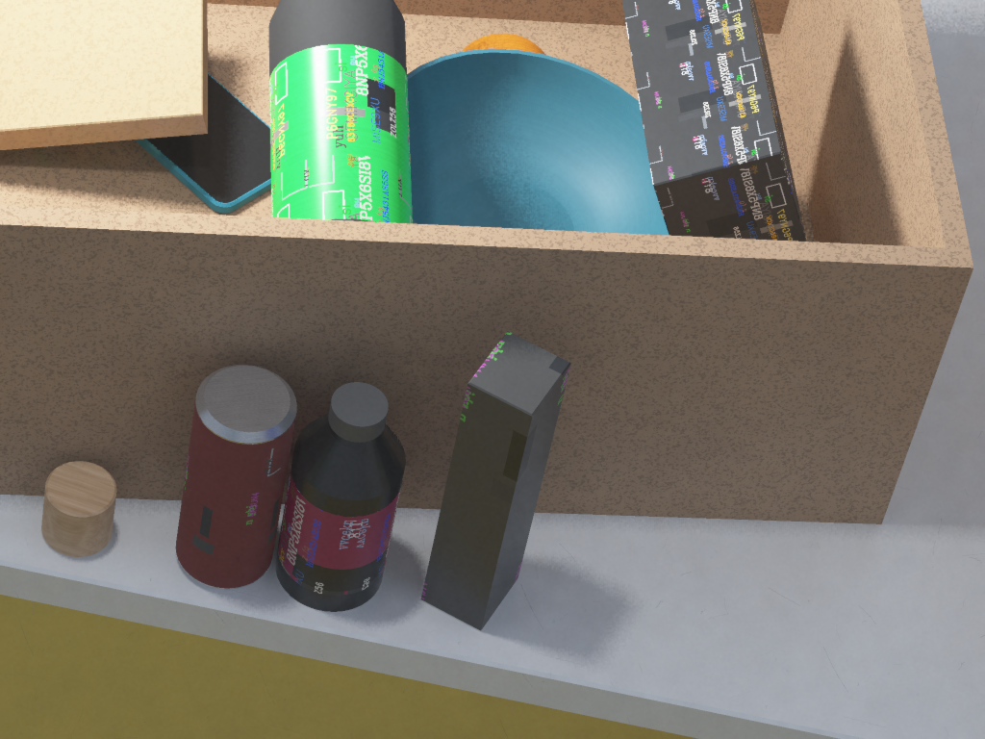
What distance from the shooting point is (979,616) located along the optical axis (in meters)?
2.167

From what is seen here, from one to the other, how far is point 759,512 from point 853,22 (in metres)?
0.297

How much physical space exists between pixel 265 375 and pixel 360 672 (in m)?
1.209

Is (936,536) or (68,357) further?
(936,536)

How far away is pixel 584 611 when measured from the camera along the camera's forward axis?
6.984 ft

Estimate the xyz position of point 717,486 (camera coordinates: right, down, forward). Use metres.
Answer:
(0.125, 0.065, 2.162)

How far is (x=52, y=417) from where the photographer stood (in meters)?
2.075

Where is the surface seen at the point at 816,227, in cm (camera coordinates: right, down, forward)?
(19.4, -8.5, 232.7)

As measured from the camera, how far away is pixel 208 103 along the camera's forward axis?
7.612 ft

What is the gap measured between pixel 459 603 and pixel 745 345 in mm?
210

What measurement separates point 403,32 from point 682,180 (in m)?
0.186

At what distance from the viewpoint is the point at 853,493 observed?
2.176 metres

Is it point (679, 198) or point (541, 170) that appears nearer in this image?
point (679, 198)

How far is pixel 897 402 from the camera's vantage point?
2116 mm

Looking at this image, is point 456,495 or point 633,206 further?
point 633,206

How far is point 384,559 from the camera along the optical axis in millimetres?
2097

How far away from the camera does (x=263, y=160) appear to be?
229.7 cm
